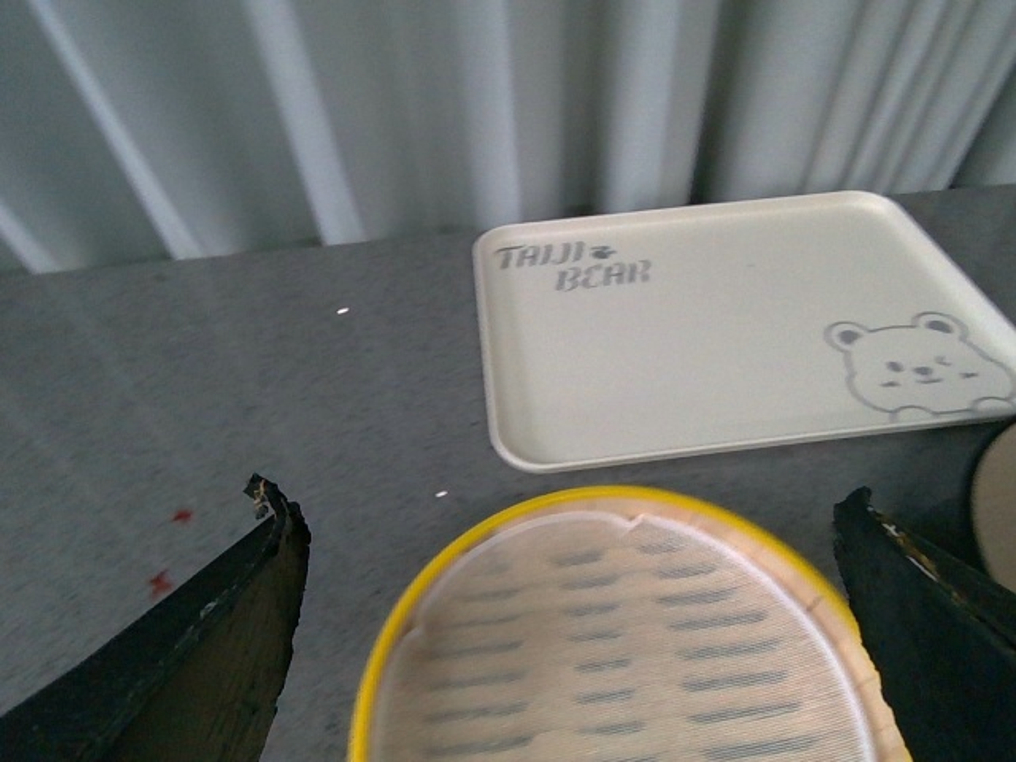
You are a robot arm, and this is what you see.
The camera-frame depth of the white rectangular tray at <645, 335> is 19.8 inches.
